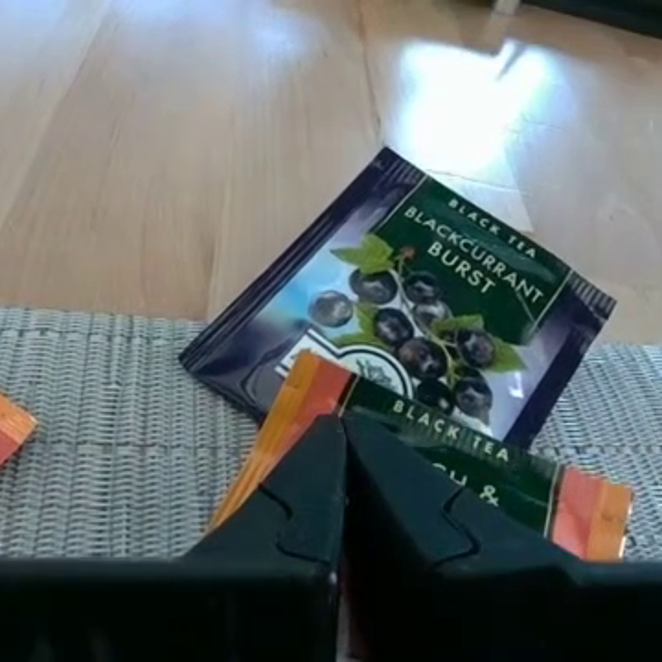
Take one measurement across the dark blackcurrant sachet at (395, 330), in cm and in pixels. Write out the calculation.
True size: about 6.5 cm
Edge pixels: (279, 255), (539, 422)
Apparent size = sqrt((539 - 279)^2 + (422 - 255)^2) = 309 px
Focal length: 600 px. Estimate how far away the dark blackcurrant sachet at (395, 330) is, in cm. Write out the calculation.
Depth = focal length * true size / apparent size = 600 * 6.5 / 309 = 12.6 cm
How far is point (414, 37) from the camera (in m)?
0.229
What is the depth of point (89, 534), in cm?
9.2
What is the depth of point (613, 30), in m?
0.285
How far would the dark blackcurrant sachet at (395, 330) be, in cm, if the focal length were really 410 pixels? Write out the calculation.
Depth = focal length * true size / apparent size = 410 * 6.5 / 309 = 8.6 cm
